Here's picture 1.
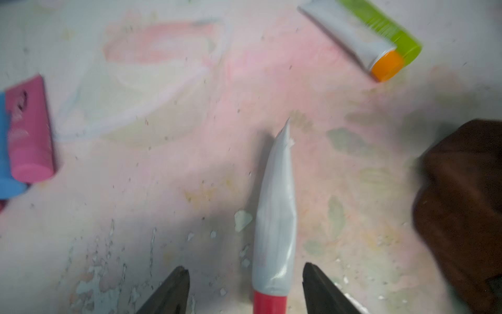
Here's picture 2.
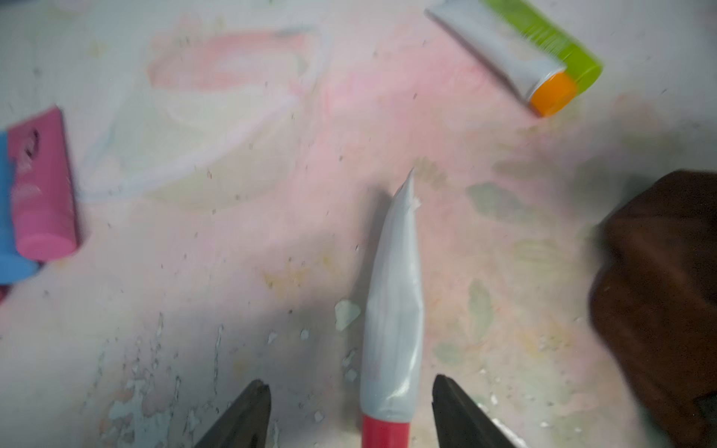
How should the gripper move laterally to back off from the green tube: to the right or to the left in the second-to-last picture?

left

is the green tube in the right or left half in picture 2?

right

